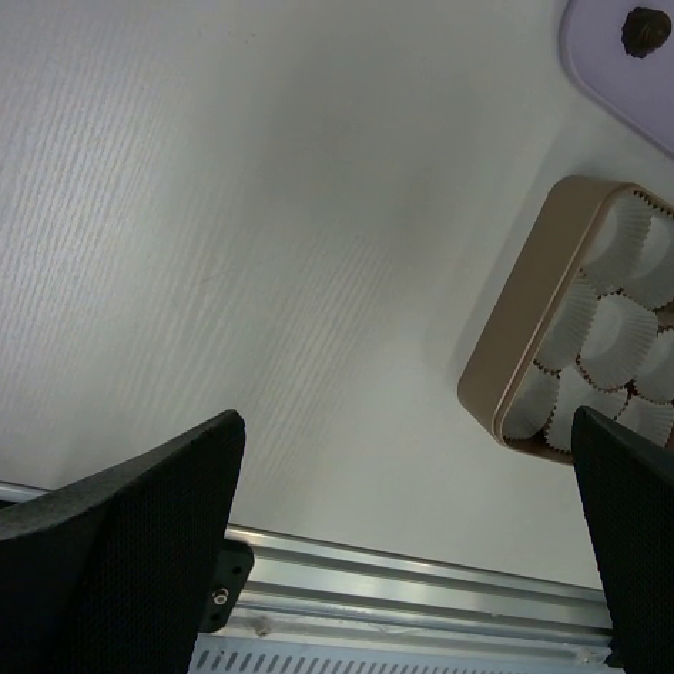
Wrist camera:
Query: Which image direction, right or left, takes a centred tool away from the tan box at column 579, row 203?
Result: left
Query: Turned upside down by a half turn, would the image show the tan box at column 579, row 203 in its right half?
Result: no
